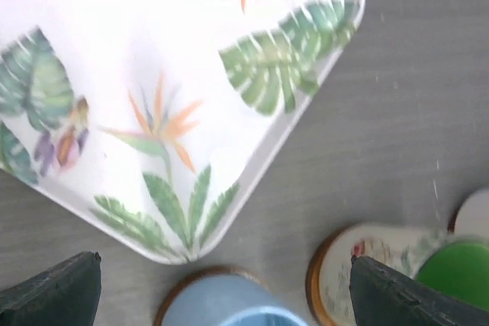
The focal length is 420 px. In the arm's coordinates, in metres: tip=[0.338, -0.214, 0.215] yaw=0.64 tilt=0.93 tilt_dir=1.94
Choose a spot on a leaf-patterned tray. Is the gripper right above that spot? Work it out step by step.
Leaf-patterned tray: pixel (125, 84)
Going straight down, the gripper lands at: (146, 236)
Error right in the picture ≈ -0.018 m
Error up in the picture ≈ 0.115 m
Picture right, in the arm's axes = (cos(yaw), sin(yaw)) = (cos(0.64), sin(0.64)) = (0.802, 0.597)
Picture up, in the arm's axes = (-sin(yaw), cos(yaw)) = (-0.597, 0.802)
Move = error right × picture right + error up × picture up = -0.018 × (0.802, 0.597) + 0.115 × (-0.597, 0.802) = (-0.083, 0.081) m
New position = tip + move = (0.338, -0.214) + (-0.083, 0.081) = (0.255, -0.133) m
Length of the move = √((-0.083)² + 0.081²) = 0.116 m
Lined up (within 0.02 m)? 0.116 ≥ 0.02, so no
